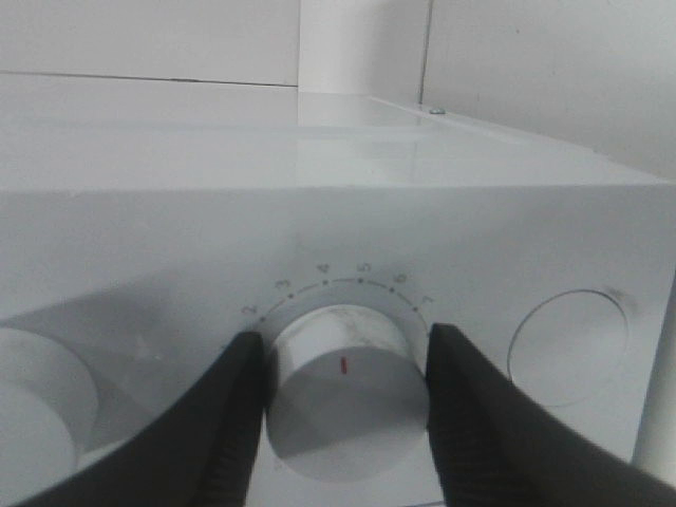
the round button distance from fingertips: 6 centimetres
